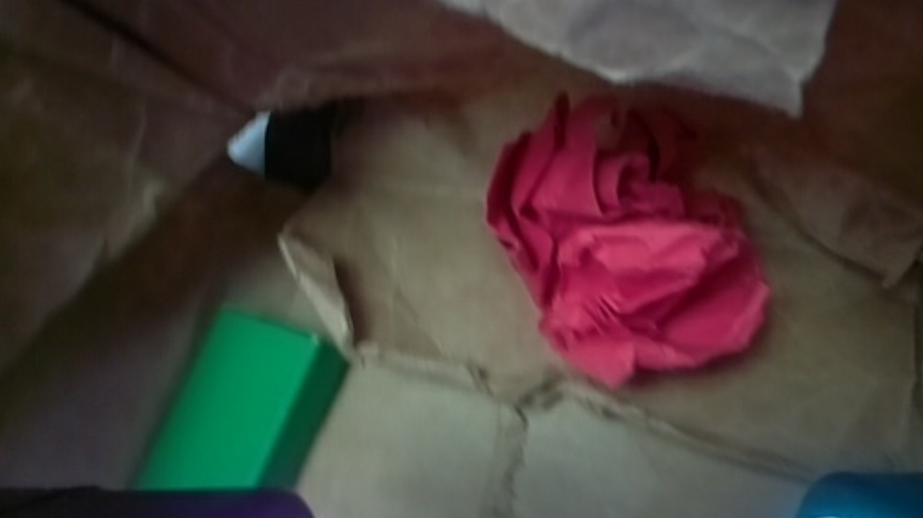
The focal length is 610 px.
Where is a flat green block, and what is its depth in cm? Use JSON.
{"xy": [234, 403], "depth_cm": 13.4}
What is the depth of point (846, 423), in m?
0.126
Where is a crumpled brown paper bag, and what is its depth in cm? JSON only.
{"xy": [629, 456], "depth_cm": 13.4}
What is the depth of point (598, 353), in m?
0.115
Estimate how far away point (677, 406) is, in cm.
13.0
